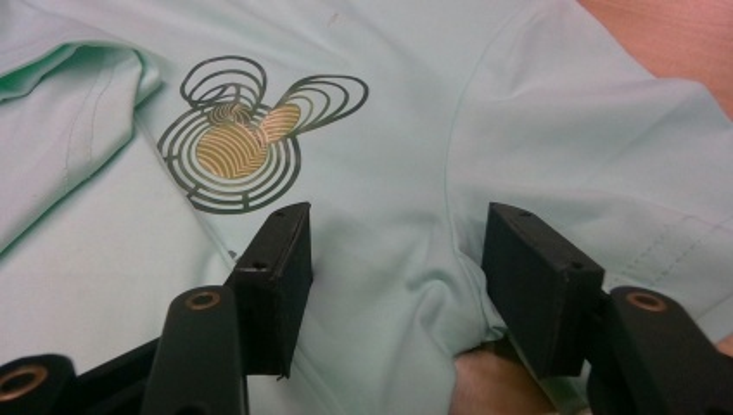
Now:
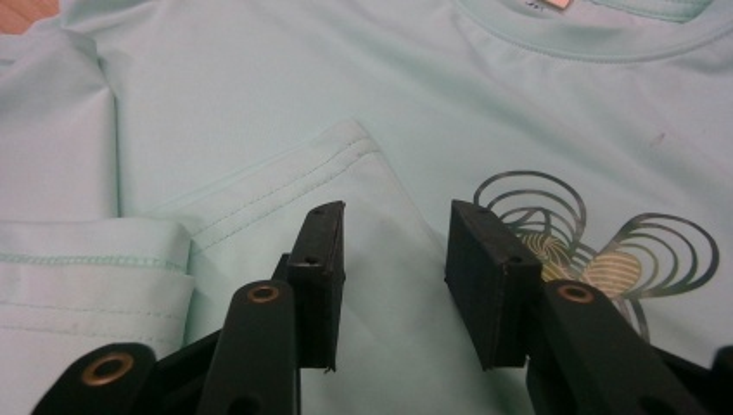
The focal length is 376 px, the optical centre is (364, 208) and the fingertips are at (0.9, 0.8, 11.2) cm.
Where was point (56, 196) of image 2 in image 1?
out of view
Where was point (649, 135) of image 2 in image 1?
[326, 17]
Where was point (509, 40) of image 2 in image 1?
out of view
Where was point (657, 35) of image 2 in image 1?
out of view
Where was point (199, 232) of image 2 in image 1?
out of view
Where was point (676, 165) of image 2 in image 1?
[346, 38]
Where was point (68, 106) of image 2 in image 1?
out of view
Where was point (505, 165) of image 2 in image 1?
[207, 53]
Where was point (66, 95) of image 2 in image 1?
out of view
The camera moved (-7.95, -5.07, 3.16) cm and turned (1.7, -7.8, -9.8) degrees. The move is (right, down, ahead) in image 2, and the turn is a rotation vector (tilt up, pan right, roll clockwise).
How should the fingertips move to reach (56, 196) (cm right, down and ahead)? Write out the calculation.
Match in image 1: out of view, so can't triangulate
Depth: about 12.9 cm
Right of the camera = (x - centre x) * depth / focal length = (56 - 364) * 12.9 / 376 = -10.6 cm
Down from the camera = (y - centre y) * depth / focal length = (196 - 208) * 12.9 / 376 = -0.4 cm
Offset = (right, down, depth) - fingertips = (-10.6, -0.4, 12.9) - (0.9, 0.8, 11.2) = (-11.5, -1.2, 1.7) cm
Would the fingertips close on that exact spot? no
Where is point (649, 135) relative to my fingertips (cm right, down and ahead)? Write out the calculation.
Match in image 1: (326, 17)
Lens distortion: small
Corrected for the turn = (326, 17) rotated by (-1.7, 7.8, 9.8) degrees = (409, 31)
Disparity in x = 409 - 649 = -240 px
Pixels from centre = 409 - 364 = 45 px
Depth = (focal length * move right - pixels from centre * move ahead) / disparity = (376 * (-7.95) - 45 * 3.16) / (-240) = (-2989.2 - 142.2) / (-240) = -3131.4 / (-240) = 13.0 cm
Right of the camera = (x - centre x) * depth / focal length = (649 - 364) * 13.0 / 376 = 9.9 cm
Down from the camera = (y - centre y) * depth / focal length = (135 - 208) * 13.0 / 376 = -2.5 cm
Offset = (right, down, depth) - fingertips = (9.9, -2.5, 13.0) - (0.9, 0.8, 11.2) = (9.0, -3.3, 1.8) cm
Would the fingertips close on that exact spot? no
